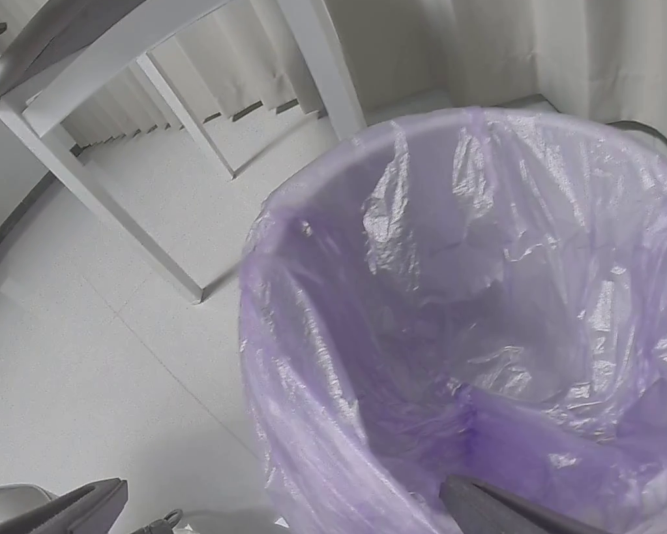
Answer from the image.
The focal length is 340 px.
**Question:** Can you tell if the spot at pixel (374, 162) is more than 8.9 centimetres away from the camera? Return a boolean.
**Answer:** True

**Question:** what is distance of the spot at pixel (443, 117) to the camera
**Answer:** About 20.3 centimetres

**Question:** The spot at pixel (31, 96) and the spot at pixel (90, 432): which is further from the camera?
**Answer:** The spot at pixel (90, 432)

